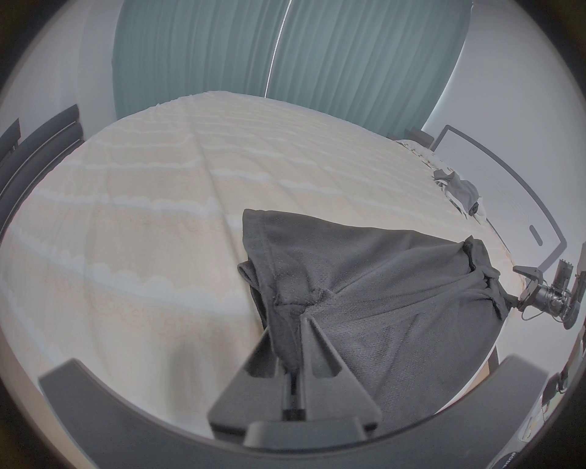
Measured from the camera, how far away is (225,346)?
73 millimetres

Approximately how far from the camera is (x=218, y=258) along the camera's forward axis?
106 millimetres

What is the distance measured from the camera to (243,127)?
1.008 ft

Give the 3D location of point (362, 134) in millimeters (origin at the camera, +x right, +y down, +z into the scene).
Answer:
(390, -556, 741)

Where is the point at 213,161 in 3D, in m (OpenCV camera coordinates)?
(-0.103, -0.097, 0.185)

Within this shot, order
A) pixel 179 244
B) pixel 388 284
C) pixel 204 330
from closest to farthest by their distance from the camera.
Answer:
pixel 204 330 < pixel 179 244 < pixel 388 284

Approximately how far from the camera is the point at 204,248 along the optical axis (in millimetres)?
108

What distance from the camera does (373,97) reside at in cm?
110.7

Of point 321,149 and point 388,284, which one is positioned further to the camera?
point 321,149

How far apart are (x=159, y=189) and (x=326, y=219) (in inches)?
7.16

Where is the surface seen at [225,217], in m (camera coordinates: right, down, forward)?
(-0.058, -0.016, 0.134)

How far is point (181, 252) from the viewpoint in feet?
0.329

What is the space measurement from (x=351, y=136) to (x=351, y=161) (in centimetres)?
35.3

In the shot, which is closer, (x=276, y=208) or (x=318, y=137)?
(x=276, y=208)

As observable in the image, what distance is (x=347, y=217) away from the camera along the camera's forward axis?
186 mm

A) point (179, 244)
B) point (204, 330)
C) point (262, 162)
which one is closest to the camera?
point (204, 330)

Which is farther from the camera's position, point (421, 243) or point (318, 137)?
point (318, 137)

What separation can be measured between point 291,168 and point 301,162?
0.124 feet

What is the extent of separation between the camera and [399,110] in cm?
118.6

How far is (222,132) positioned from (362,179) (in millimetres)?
288

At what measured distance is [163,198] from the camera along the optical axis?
125 millimetres

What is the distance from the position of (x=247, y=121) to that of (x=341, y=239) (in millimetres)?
399

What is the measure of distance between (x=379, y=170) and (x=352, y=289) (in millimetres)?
365
